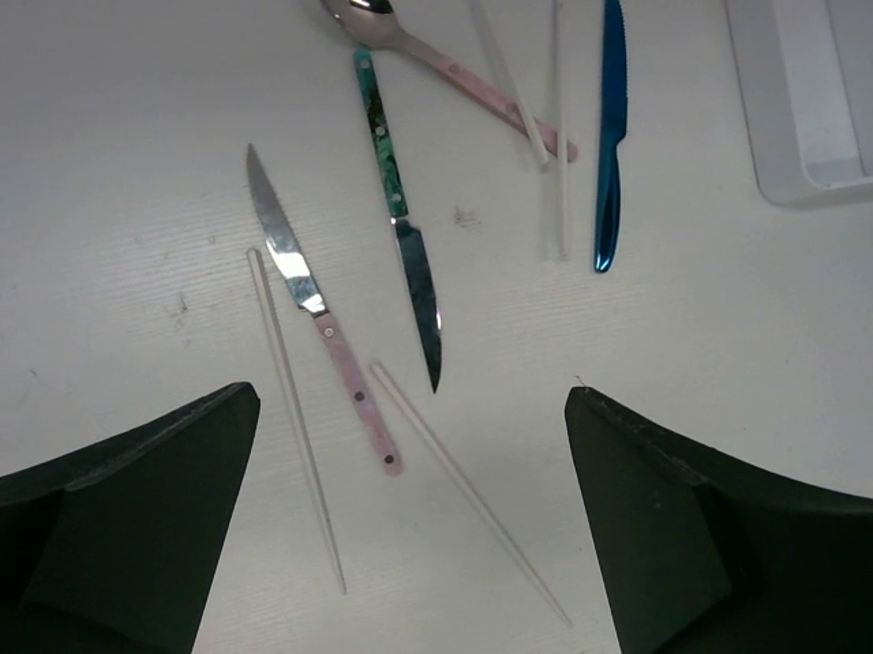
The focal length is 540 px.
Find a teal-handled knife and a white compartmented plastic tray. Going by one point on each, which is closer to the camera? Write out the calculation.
Teal-handled knife: pixel (413, 255), depth ≈ 35.8 cm
White compartmented plastic tray: pixel (801, 51), depth ≈ 41.2 cm
Depths: 35.8 < 41.2
Closer: teal-handled knife
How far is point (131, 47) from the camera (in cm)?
33.5
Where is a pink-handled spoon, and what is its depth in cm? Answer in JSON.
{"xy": [368, 21], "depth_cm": 34.5}
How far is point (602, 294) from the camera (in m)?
0.381
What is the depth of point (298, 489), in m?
0.344
